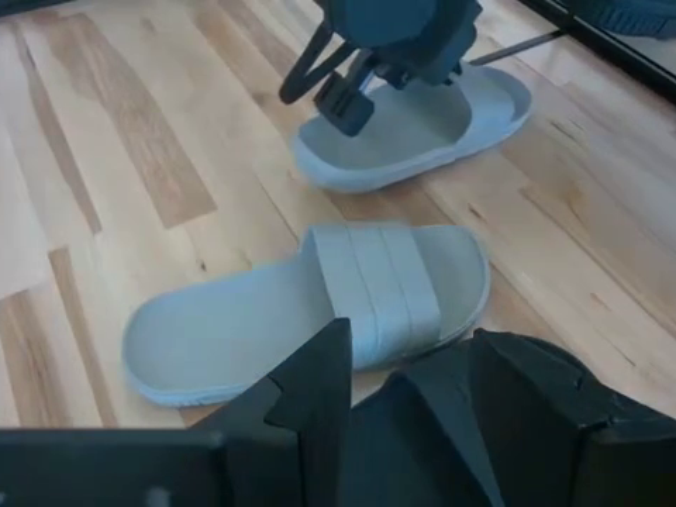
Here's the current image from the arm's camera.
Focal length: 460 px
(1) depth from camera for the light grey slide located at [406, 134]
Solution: It's about 42.4 centimetres away.
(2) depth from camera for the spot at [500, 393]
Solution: It's about 8.2 centimetres away.
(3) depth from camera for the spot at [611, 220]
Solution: It's about 39.3 centimetres away.
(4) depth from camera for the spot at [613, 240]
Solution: It's about 38.0 centimetres away.
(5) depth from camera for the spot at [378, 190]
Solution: It's about 41.2 centimetres away.
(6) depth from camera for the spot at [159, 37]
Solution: It's about 55.1 centimetres away.
